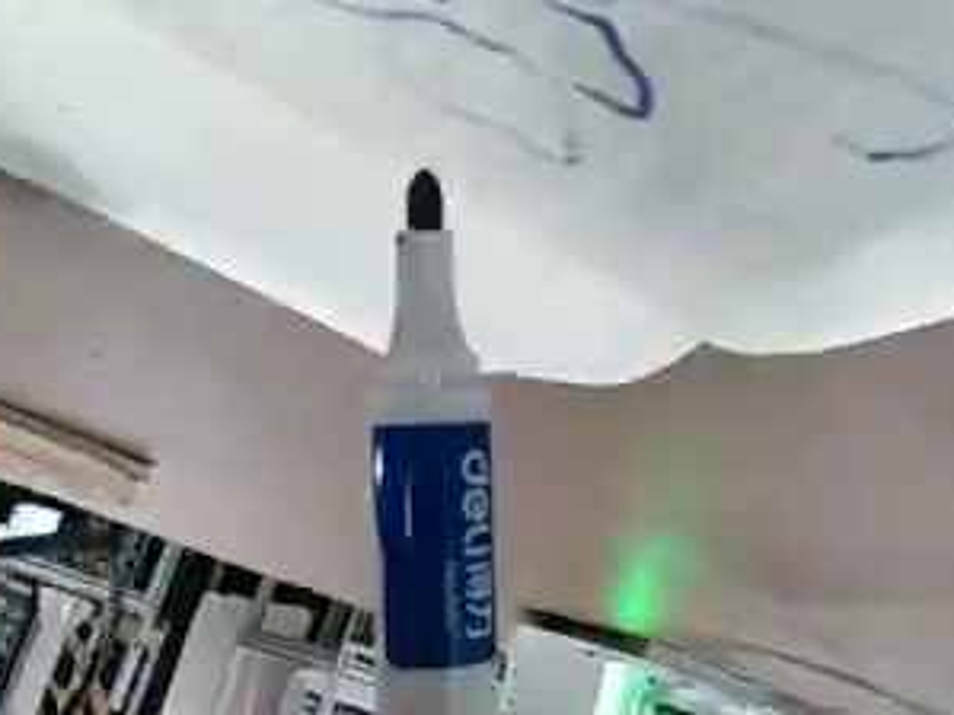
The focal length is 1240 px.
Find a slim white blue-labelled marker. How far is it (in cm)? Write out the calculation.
Position in the image: (435, 464)
Edge pixels: (377, 686), (495, 685)
Size in pixels = sqrt((495 - 377)^2 + (686 - 685)^2) = 118 px
True size ≈ 1.3 cm
Depth = focal length * true size / size in pixels = 1240 * 1.3 / 118 = 13.7 cm
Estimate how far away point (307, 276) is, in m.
0.326
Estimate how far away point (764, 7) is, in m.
0.160
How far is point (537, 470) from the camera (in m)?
0.506
